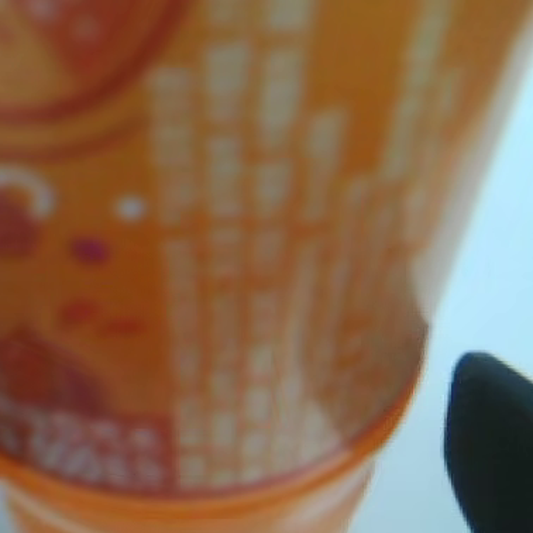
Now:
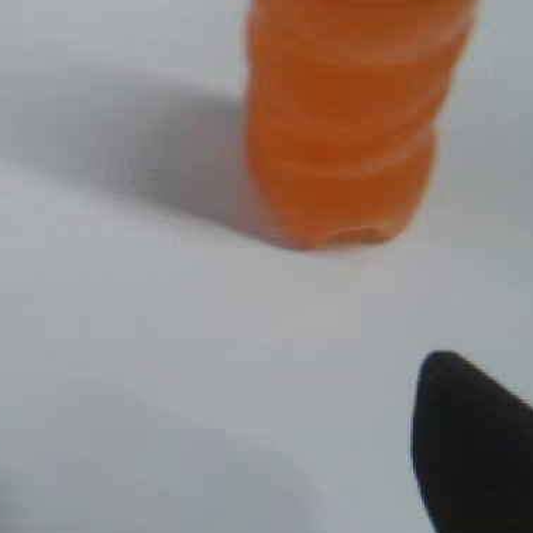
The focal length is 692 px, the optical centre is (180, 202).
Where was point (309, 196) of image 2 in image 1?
out of view
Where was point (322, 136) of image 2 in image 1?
out of view
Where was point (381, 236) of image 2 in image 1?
out of view
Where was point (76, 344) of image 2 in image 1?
out of view
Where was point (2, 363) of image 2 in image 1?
out of view
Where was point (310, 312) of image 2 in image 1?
out of view
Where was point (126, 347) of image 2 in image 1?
out of view
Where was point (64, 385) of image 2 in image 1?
out of view
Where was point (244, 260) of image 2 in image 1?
out of view
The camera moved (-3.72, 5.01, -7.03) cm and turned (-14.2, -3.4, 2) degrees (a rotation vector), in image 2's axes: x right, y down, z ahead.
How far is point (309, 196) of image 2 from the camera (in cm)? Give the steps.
Same point in image 1: out of view, so can't triangulate
Depth ~ 20.2 cm
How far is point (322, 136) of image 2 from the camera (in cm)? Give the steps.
Same point in image 1: out of view, so can't triangulate
Depth ~ 18.1 cm
